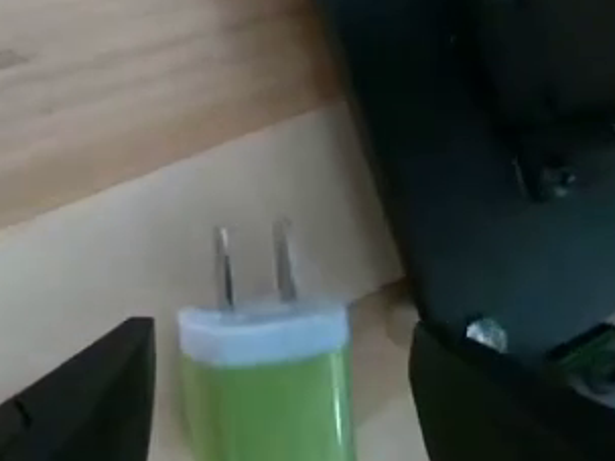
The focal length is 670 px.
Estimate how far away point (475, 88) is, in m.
0.141
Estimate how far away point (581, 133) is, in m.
0.114
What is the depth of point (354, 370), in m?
0.161
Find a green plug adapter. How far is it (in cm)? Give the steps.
Location: (266, 350)
Endpoints: (183, 372), (348, 363)
Size in pixels = √((348 - 183)² + (372 - 363)²) = 165 px
Real size ≈ 3.2 cm
Depth = focal length × real size / size in pixels = 670 × 3.2 / 165 = 13.0 cm
